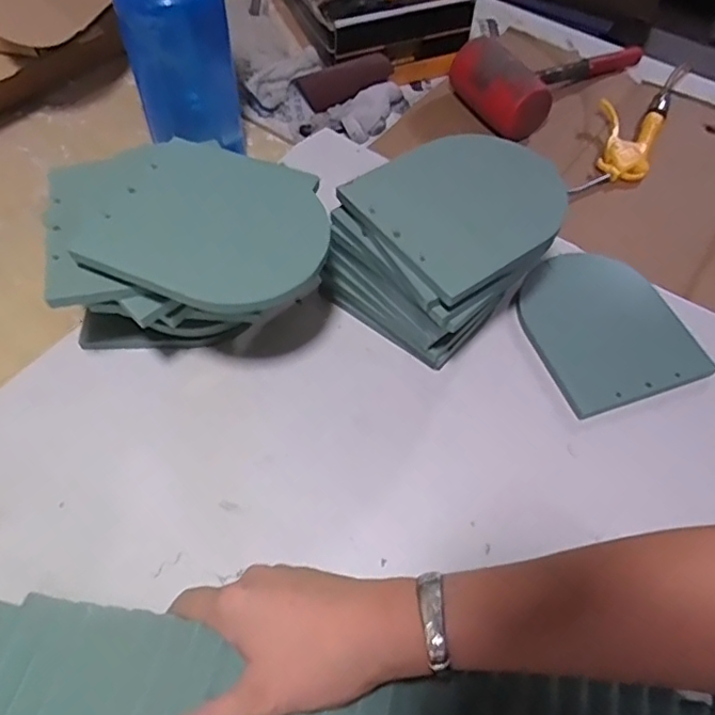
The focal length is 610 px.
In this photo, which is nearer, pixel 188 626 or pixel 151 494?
pixel 188 626

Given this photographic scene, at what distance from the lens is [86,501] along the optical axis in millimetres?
494

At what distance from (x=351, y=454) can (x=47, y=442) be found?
10.09 inches

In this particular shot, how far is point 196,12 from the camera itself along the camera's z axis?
58.0 centimetres

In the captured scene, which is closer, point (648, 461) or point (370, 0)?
point (648, 461)

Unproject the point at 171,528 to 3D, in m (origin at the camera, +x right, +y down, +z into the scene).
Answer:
(-0.149, 0.137, 0.488)

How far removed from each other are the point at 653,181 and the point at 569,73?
209mm

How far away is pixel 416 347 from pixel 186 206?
0.769 ft

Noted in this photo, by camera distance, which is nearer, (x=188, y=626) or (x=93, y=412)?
(x=188, y=626)

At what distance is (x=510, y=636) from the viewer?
0.944ft

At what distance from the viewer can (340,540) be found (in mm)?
495

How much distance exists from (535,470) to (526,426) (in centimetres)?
4.3

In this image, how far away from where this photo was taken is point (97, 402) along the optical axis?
54.4 centimetres

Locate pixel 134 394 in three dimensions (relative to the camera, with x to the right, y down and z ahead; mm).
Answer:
(-202, 33, 553)

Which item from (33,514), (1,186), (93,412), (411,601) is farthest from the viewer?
(1,186)

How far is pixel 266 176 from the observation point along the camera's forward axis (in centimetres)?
50.7

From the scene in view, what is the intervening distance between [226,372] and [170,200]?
0.540ft

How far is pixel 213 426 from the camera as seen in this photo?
0.538 m

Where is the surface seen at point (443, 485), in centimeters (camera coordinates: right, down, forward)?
(7.3, 10.8, 51.7)

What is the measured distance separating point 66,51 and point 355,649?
723 millimetres

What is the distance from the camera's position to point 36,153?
733mm

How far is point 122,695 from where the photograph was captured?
315 millimetres

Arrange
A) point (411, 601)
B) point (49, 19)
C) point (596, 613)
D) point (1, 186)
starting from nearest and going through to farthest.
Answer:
point (596, 613)
point (411, 601)
point (49, 19)
point (1, 186)
